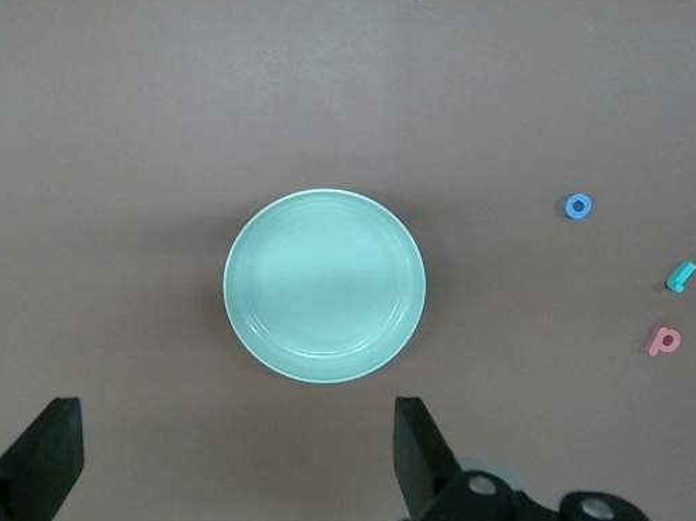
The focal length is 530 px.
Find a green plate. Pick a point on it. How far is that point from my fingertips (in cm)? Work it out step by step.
Where the fingertips would meet: pixel (239, 409), depth ≈ 16.4 cm
Green plate: pixel (325, 278), depth ≈ 54.1 cm
Forward = object depth − fingertip depth = 54.1 − 16.4 = 37.7 cm
Right of the fingertips ≈ 6.4 cm
Down from the fingertips ≈ 0.9 cm
Total distance = √(forward² + right² + down²) = √(37.7² + 6.4² + 0.9²) = 38.2 cm
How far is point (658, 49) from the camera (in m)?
0.50
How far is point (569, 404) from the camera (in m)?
0.55
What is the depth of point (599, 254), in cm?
52.8
